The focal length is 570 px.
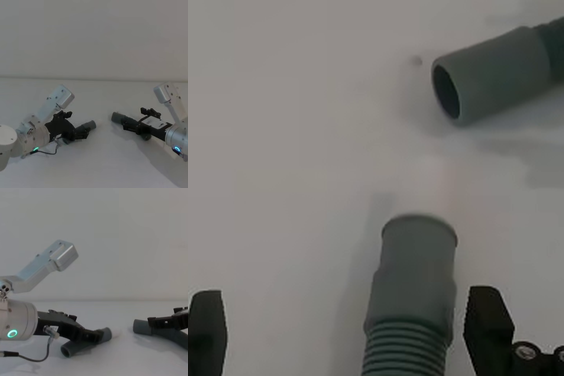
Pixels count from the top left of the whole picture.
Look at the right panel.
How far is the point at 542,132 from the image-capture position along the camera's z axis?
230 mm

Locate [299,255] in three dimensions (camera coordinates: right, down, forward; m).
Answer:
(-0.025, 0.022, 0.181)

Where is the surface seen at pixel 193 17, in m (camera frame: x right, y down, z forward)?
(-0.083, -0.076, 0.258)

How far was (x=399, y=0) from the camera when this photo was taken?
281 mm

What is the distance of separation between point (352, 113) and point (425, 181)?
0.043 m

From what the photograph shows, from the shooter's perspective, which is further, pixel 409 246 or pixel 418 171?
pixel 418 171

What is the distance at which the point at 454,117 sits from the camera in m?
0.227

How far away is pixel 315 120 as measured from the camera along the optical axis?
22.2cm

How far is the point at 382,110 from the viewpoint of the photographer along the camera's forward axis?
0.229m

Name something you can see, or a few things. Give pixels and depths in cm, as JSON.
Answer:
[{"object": "cuff", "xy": [421, 260], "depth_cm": 16.6}]

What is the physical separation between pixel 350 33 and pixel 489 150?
0.285 ft

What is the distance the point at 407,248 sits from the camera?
0.168 metres

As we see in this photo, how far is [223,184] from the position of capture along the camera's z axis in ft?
0.646

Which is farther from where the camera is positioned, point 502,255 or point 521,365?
point 502,255

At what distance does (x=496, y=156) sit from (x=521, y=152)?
10 mm

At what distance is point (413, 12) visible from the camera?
27.6cm

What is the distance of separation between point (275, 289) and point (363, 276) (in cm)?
2.8

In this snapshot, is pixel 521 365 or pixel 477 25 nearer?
pixel 521 365
